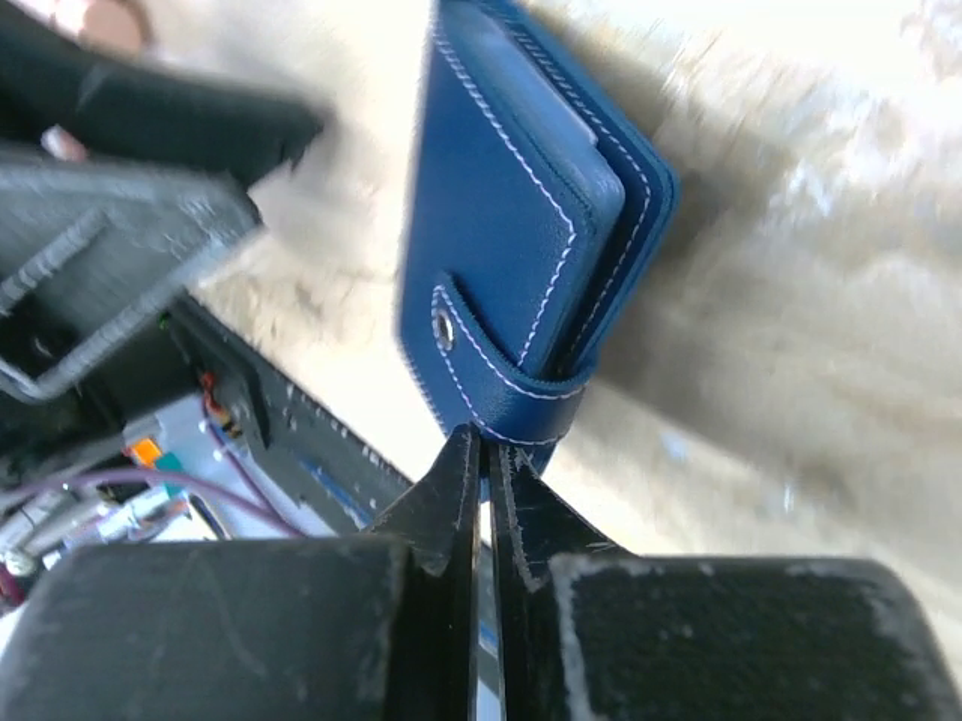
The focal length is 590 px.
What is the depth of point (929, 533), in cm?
11.4
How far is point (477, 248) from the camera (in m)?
0.119
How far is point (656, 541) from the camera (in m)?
0.174
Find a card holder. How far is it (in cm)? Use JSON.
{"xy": [546, 202], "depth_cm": 9.5}
